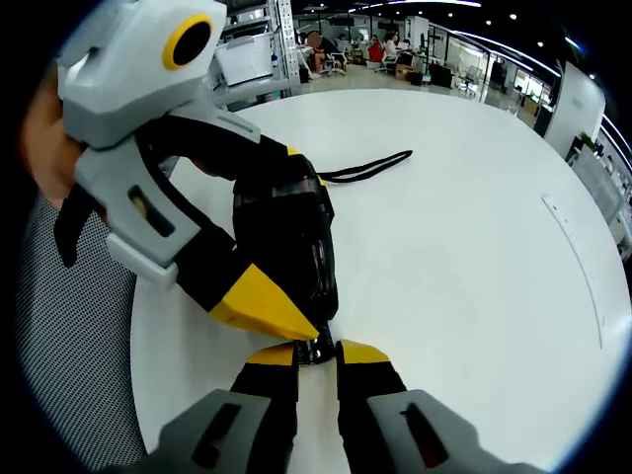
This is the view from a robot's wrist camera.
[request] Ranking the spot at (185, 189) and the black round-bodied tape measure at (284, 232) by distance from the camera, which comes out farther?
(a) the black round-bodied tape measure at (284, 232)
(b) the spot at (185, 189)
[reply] (b)
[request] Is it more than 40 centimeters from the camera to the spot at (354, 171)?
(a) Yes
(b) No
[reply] (b)
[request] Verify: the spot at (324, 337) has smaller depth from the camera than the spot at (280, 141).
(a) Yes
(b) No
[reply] (a)
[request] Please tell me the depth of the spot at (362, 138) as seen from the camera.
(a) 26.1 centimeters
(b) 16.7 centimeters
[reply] (a)
